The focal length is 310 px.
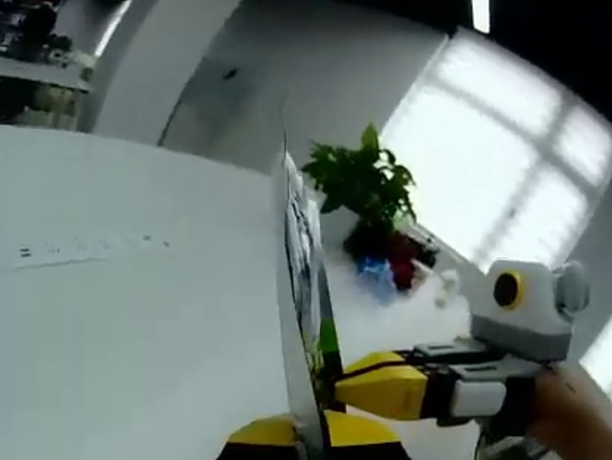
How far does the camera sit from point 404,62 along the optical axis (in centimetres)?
223.5

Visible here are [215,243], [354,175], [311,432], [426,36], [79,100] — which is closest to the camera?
[311,432]

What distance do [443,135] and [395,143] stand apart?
15.37 inches

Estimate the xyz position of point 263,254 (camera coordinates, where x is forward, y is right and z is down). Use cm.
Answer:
(62.0, -8.5, 4.9)

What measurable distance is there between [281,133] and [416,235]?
1.538m

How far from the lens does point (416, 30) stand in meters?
2.186

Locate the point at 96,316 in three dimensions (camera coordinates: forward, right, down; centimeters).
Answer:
(25.4, -21.3, 7.9)

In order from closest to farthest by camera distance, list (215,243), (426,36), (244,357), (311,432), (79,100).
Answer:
(311,432) → (244,357) → (215,243) → (79,100) → (426,36)

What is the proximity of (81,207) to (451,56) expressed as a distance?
8.943ft

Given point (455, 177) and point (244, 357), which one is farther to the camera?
point (455, 177)

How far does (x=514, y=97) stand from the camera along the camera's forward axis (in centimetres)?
192.4

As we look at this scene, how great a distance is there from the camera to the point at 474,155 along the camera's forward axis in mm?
2077

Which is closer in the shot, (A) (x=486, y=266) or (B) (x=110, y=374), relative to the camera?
(B) (x=110, y=374)

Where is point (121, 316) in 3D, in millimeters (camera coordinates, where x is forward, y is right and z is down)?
(276, -195, 84)

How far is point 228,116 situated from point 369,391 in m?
2.973

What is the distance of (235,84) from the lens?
2.731m

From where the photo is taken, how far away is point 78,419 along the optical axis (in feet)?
0.504

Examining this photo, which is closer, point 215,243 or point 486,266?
point 215,243

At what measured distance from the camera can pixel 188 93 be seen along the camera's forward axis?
2.910 meters

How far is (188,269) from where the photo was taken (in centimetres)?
42.8

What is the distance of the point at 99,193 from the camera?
47.3 centimetres

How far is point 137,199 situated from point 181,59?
224.7 centimetres

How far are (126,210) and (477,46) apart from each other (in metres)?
2.814
